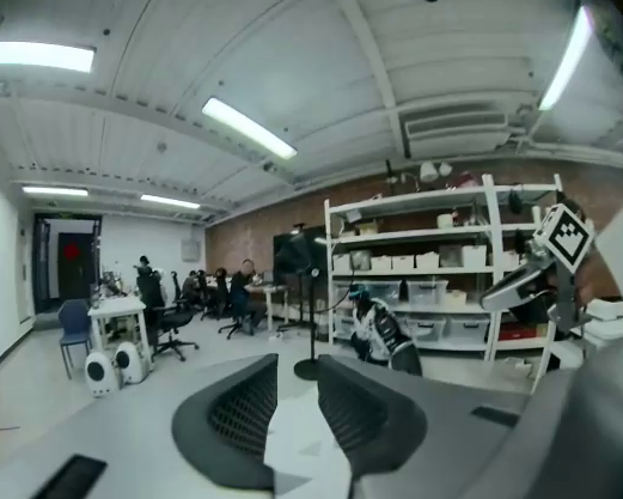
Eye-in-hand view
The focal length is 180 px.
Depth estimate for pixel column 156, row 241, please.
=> 377.8cm.
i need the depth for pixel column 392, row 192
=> 225.7cm.
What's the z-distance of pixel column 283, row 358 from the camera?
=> 191.6cm.
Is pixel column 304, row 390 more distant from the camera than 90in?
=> No.
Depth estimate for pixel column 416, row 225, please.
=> 236.2cm.
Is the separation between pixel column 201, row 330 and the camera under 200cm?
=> No.
